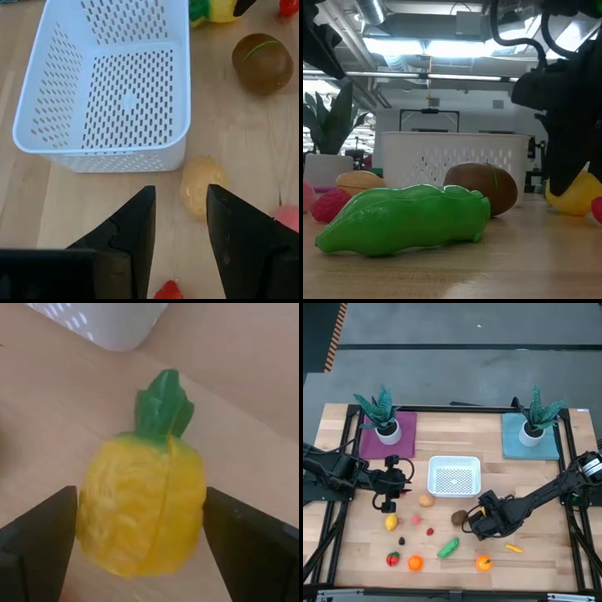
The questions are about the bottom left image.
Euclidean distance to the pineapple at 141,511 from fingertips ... 0.017 metres
